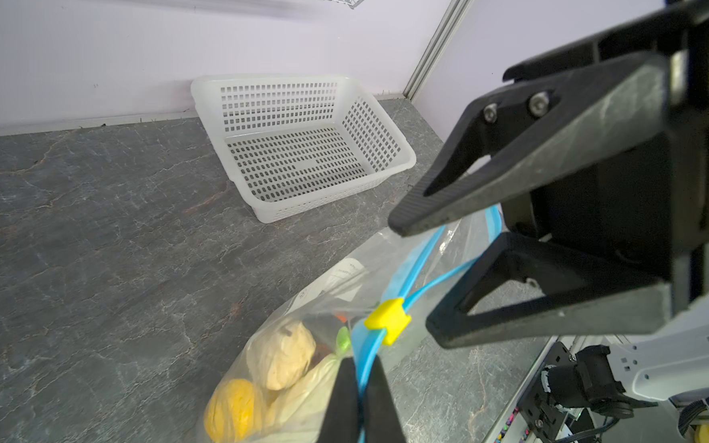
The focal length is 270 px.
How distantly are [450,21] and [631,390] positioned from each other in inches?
32.55

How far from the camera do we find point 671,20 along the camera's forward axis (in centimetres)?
7.6

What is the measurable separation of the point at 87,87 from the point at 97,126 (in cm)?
5.5

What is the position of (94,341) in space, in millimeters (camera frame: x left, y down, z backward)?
(300, 130, -314)

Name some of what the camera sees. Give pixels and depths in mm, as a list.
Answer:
- slider (387, 320): 91 mm

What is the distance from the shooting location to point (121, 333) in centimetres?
32.6

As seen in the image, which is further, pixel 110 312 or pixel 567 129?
pixel 110 312

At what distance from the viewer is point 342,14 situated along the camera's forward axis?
57.9 cm

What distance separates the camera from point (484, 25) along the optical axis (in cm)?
69.4

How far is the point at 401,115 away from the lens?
810mm

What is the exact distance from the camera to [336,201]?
0.55 metres

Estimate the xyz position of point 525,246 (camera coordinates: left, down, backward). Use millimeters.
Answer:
(-85, 12, -134)

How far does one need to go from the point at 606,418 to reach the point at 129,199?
90.5 cm

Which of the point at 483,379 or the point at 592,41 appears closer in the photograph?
the point at 592,41

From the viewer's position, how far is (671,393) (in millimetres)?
350

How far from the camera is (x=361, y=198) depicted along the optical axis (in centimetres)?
57.7

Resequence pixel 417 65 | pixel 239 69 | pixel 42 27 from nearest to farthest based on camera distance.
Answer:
pixel 42 27 → pixel 239 69 → pixel 417 65

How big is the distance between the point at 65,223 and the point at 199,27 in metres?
0.34
